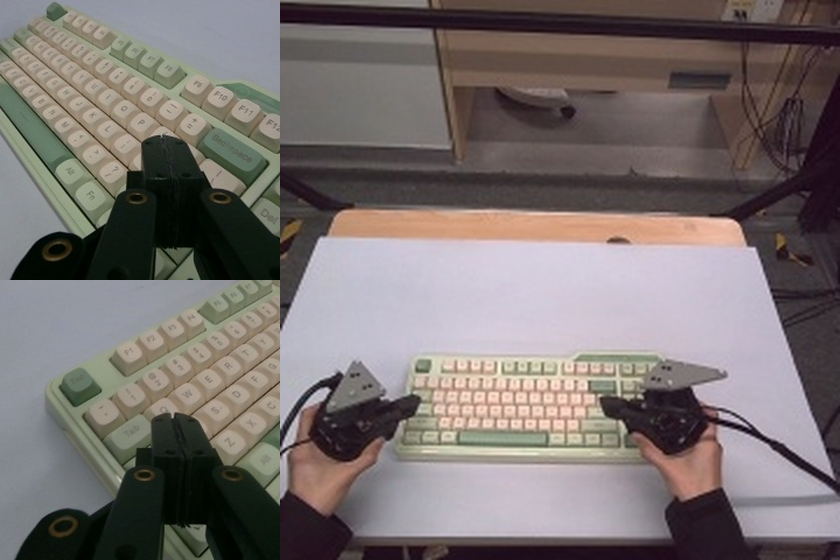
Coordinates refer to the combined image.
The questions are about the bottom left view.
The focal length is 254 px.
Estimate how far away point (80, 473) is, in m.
0.158
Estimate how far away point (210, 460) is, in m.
0.076
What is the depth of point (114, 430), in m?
0.137
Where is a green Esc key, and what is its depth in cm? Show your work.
Pixel: (79, 385)
Endpoints: (67, 372), (88, 399)
Apparent size = sqrt((88 - 67)**2 + (399 - 372)**2) = 34 px
Real size ~ 2.0 cm
Distance = focal length * real size / apparent size = 254 * 2.0 / 34 = 14.9 cm
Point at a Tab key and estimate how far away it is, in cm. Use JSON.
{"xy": [132, 434], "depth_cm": 13.7}
